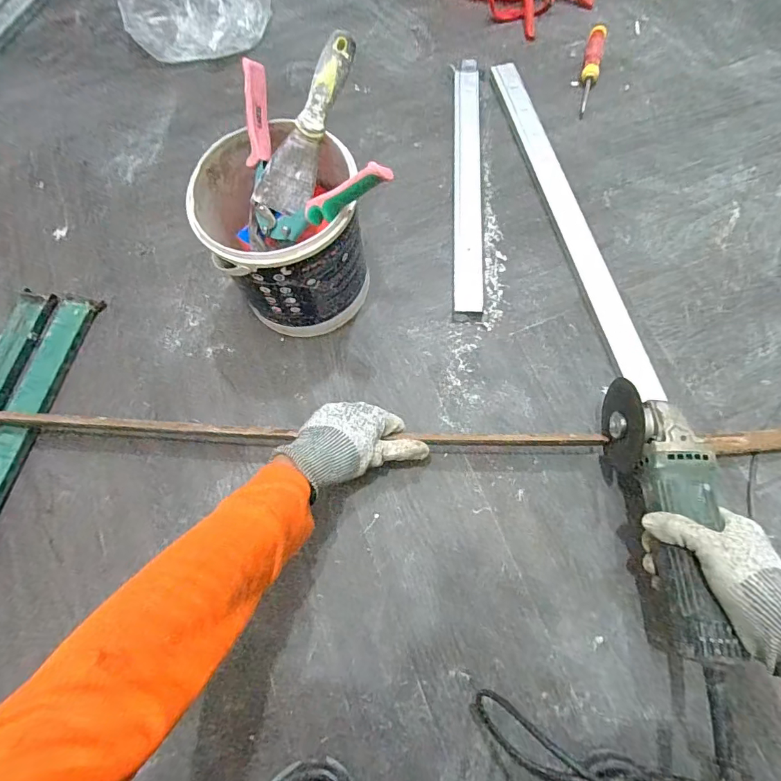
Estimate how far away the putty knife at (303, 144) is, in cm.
48.2
